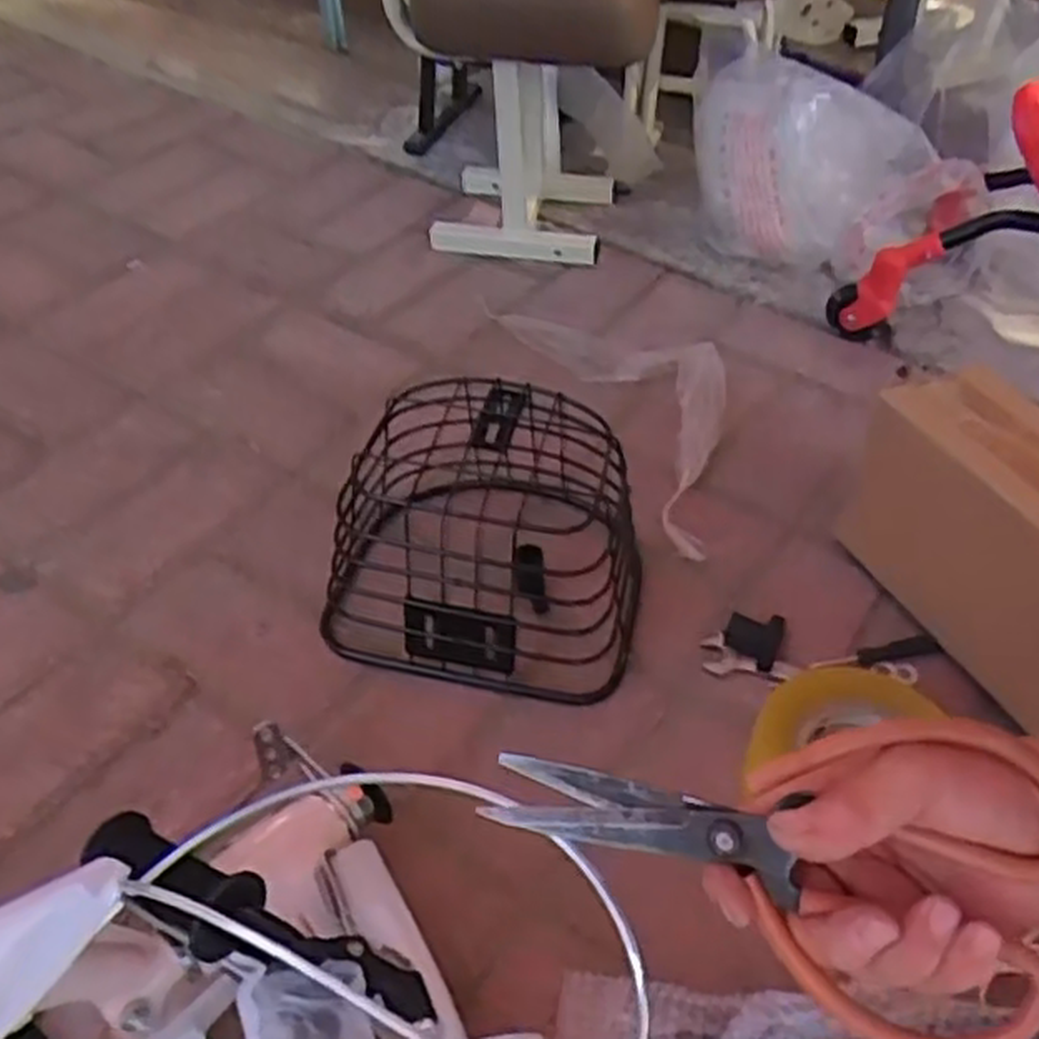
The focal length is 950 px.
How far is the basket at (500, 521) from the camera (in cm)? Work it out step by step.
Edge pixels: (480, 377), (480, 689)
Physical size ≈ 24.3 cm
Apparent size = 689 − 377 = 312 px
Distance from the camera = focal length × physical size ÷ apparent size = 950 × 24.3 ÷ 312 = 74.0 cm
